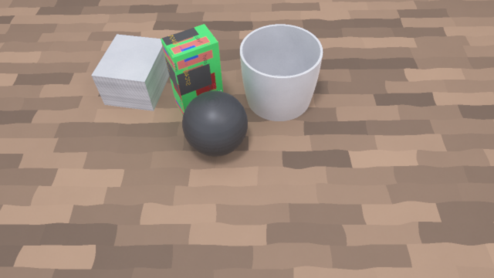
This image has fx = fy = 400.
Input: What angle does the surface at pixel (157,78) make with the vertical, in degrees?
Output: 0
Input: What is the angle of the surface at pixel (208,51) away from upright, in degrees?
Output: 0
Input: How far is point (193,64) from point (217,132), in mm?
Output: 63
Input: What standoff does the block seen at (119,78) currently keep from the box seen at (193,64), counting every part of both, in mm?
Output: 20
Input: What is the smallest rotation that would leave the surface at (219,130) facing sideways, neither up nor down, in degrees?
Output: 37
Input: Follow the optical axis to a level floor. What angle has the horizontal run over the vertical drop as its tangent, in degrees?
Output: 38
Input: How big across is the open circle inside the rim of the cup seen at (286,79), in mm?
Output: 69
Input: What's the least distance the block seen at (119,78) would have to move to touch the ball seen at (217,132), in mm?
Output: 50
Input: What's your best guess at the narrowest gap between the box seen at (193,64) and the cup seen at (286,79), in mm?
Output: 19
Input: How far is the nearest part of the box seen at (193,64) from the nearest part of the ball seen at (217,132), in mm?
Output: 8
